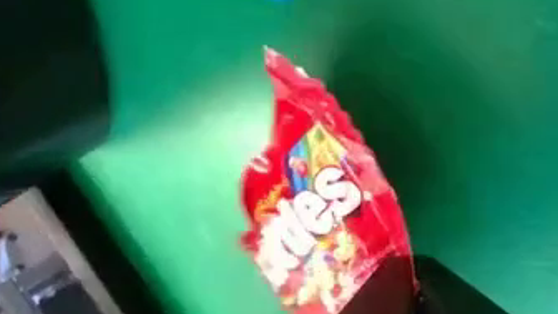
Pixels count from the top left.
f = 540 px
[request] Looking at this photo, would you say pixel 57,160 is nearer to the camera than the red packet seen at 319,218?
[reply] Nope.
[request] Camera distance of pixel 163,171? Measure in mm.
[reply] ~202 mm.
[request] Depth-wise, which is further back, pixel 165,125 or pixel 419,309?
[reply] Pixel 165,125.
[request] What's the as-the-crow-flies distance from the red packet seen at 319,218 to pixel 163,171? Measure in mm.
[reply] ~98 mm.
